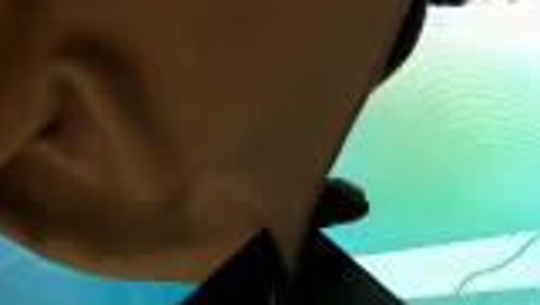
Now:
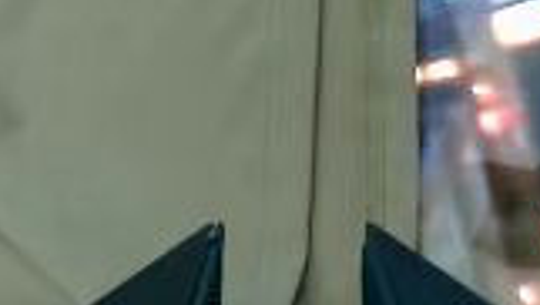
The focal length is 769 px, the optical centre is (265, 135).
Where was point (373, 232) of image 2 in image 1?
on the gripper
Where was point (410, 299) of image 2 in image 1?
on the gripper
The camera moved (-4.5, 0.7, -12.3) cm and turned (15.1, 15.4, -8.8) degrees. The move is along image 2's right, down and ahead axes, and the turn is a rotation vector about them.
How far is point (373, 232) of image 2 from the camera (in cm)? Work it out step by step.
Same point in image 1: it moves with the camera, so can't triangulate
Depth by eye ~ 16.2 cm
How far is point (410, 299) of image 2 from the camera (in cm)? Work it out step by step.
Same point in image 1: it moves with the camera, so can't triangulate
Depth by eye ~ 12.8 cm
